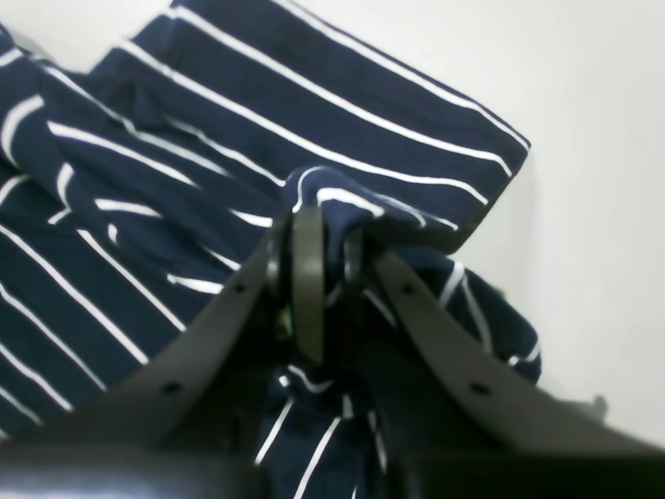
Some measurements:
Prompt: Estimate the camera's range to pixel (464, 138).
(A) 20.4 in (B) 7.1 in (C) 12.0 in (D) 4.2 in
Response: (B) 7.1 in

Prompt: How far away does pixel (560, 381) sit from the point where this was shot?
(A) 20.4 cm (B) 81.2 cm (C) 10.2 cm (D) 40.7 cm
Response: (A) 20.4 cm

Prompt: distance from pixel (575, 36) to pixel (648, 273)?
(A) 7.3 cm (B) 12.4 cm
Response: (B) 12.4 cm

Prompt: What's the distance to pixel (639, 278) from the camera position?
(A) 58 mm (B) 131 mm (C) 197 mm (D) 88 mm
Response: (C) 197 mm

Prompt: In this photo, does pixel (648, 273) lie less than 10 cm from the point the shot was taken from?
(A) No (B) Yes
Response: (A) No

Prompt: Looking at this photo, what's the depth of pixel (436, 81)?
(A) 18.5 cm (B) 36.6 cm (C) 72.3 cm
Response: (A) 18.5 cm

